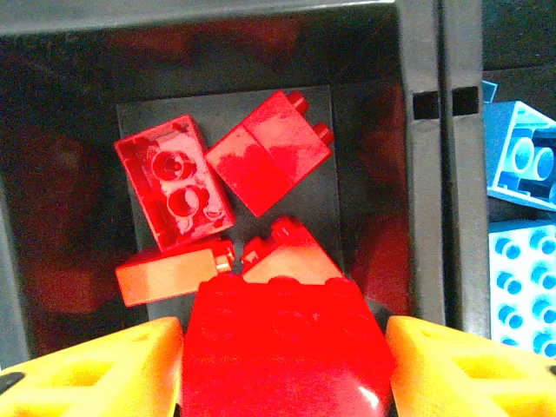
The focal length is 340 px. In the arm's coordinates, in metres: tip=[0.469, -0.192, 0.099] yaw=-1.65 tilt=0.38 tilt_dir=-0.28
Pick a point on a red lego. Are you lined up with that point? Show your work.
Red lego: at (283, 343)
Going straight down, the gripper lands at: (284, 335)
Gap right in the image ≈ -0.002 m
Gap up in the image ≈ 0.008 m (as if seen from straight overhead; perspective puts the point's pixel below the landing spot)
Image right, in the arm's axes = (cos(yaw), sin(yaw)) = (cos(-1.65), sin(-1.65)) = (-0.079, -0.997)
Image up, in the arm's axes = (-sin(yaw), cos(yaw)) = (0.997, -0.079)
Move = gap right × image right + gap up × image up = -0.002 × (-0.079, -0.997) + 0.008 × (0.997, -0.079) = (0.008, 0.001) m
Goal = tip + move = (0.469, -0.192) + (0.008, 0.001) = (0.477, -0.191) m
Length of the move = √(0.008² + 0.001²) = 0.008 m
Lined up (within 0.02 m)? 0.008 < 0.02, so yes
